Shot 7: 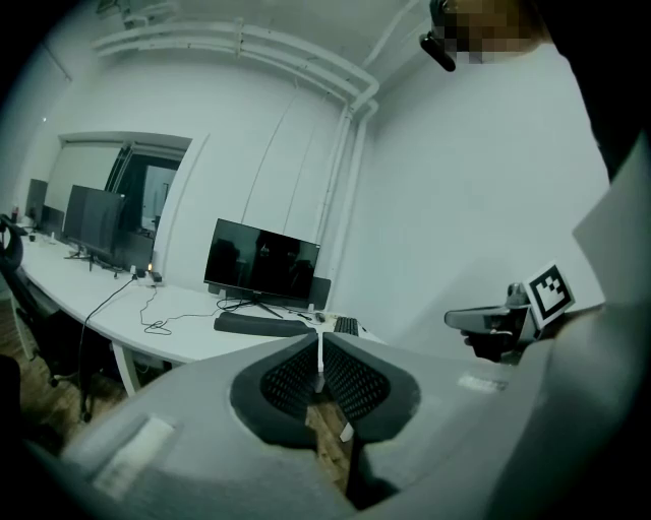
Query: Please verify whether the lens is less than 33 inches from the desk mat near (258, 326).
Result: Yes
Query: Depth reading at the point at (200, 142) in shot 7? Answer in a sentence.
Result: Along the camera's viewing axis, the point at (200, 142) in shot 7 is 31 inches out.
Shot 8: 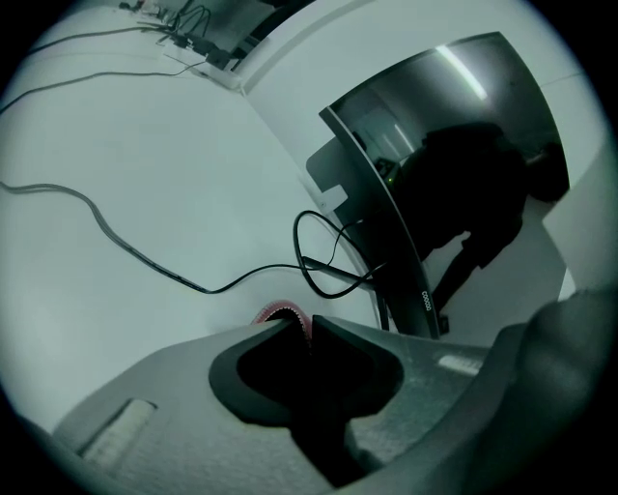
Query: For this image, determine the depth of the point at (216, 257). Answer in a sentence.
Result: Measured from the camera, the point at (216, 257) is 4 inches away.
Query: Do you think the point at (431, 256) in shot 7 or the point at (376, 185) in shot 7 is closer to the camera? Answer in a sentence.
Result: Looking at the point at (431, 256) in shot 7 and the point at (376, 185) in shot 7, what sits nearer the lens is the point at (431, 256) in shot 7.
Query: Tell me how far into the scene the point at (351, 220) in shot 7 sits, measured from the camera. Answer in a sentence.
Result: The distance between the lens and the point at (351, 220) in shot 7 is 53 inches.
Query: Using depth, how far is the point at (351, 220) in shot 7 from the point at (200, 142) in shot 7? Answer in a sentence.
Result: In the real scene, the point at (351, 220) in shot 7 and the point at (200, 142) in shot 7 are separated by 55 inches, point to point.
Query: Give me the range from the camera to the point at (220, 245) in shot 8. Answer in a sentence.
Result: The camera sees the point at (220, 245) in shot 8 at a depth of 4 inches.
